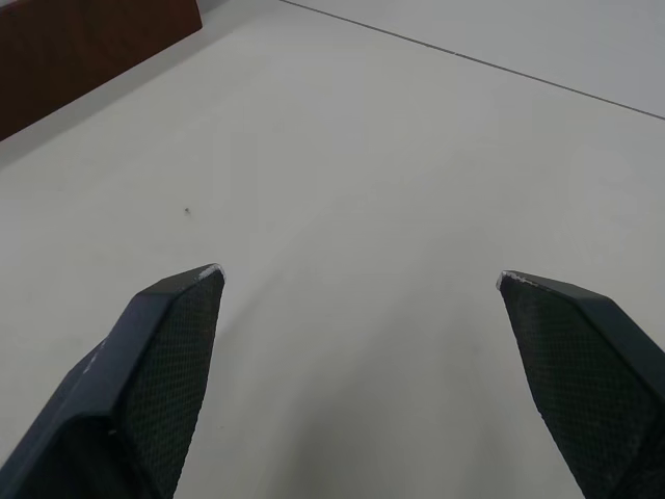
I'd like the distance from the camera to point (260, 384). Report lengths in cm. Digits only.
12.3
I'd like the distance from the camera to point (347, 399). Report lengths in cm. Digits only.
12.2
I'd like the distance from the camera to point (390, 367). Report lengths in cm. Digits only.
12.8
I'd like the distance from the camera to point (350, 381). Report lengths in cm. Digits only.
12.6
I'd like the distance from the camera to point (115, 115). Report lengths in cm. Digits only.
21.4
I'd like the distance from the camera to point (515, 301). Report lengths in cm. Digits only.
9.5
